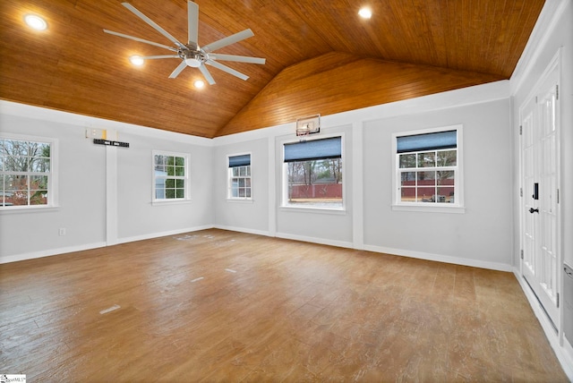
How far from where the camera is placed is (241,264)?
13.3 ft

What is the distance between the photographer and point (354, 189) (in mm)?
4840

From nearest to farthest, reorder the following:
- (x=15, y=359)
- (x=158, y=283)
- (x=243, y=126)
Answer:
(x=15, y=359) < (x=158, y=283) < (x=243, y=126)

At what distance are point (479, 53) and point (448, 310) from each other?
3052 mm

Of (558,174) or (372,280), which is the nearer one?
(558,174)

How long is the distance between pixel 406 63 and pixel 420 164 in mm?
1715

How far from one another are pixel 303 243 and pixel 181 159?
13.4 ft

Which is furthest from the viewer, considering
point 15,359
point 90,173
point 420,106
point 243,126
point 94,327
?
point 243,126

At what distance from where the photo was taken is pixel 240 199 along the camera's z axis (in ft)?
22.6

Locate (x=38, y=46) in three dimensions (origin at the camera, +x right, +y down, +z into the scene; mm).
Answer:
(-3609, -2108, 3703)

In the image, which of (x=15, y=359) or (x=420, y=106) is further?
(x=420, y=106)

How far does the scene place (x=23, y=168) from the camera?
448 cm

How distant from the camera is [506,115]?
3545 millimetres

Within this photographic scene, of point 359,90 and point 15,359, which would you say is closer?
point 15,359

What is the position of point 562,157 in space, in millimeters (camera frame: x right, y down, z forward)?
(1979, -247, 1820)

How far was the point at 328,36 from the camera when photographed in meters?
4.32

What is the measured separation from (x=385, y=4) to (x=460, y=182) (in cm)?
271

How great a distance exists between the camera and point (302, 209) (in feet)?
18.5

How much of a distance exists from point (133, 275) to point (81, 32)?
3604 millimetres

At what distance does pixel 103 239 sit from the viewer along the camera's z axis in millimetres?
5348

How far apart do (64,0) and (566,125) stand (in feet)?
17.8

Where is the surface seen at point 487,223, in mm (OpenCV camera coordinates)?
(2926, 463, 3697)

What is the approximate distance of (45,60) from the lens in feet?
12.8
